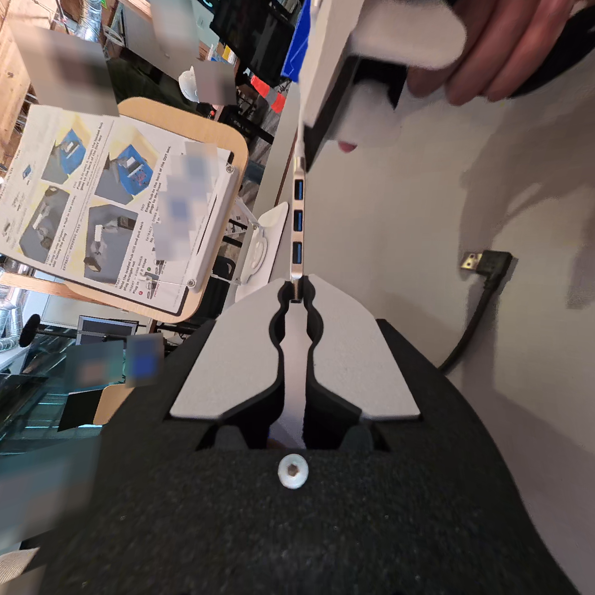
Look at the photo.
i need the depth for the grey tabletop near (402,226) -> about 24.9 centimeters
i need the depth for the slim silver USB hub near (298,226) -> about 13.9 centimeters
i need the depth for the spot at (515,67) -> about 12.9 centimeters
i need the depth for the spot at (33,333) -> about 312.3 centimeters
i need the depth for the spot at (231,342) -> about 8.4 centimeters
